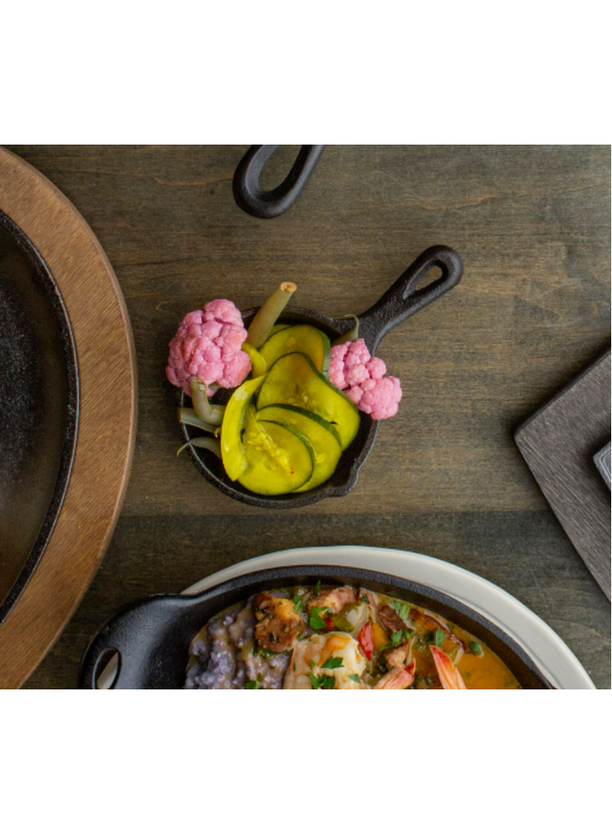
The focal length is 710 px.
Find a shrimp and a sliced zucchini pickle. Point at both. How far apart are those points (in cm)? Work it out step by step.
Shrimp: pixel (319, 656), depth ≈ 31.5 cm
Sliced zucchini pickle: pixel (309, 394), depth ≈ 30.9 cm
Offset in the image plane ≈ 11.6 cm
Depth offset = 31.5 - 30.9 = 0.6 cm
Straight-line distance = sqrt(offset in the image plane^2 + depth offset^2) = sqrt(11.6^2 + 0.6^2) = 11.6 cm
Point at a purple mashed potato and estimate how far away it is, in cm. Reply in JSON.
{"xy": [233, 655], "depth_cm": 32.1}
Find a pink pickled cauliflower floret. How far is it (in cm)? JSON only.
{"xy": [210, 347], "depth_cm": 31.1}
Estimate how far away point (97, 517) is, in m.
0.311
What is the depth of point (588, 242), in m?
0.360
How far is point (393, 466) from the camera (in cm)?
35.4
